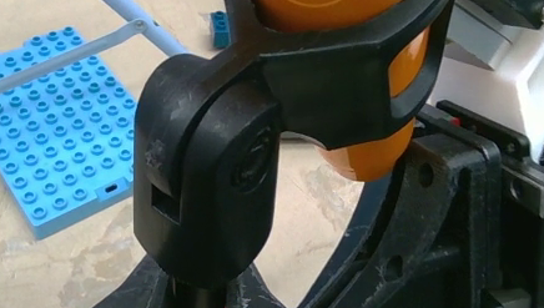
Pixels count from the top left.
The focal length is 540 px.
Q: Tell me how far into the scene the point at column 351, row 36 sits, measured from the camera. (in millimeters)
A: I'd estimate 91 millimeters.
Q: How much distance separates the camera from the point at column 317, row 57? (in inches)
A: Approximately 3.6 inches.
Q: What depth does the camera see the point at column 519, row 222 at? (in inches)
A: Close to 6.4 inches.
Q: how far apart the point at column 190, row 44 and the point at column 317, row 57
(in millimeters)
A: Approximately 483 millimeters.
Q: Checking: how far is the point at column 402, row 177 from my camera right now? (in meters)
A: Depth: 0.185 meters.
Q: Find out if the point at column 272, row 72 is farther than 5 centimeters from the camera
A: Yes
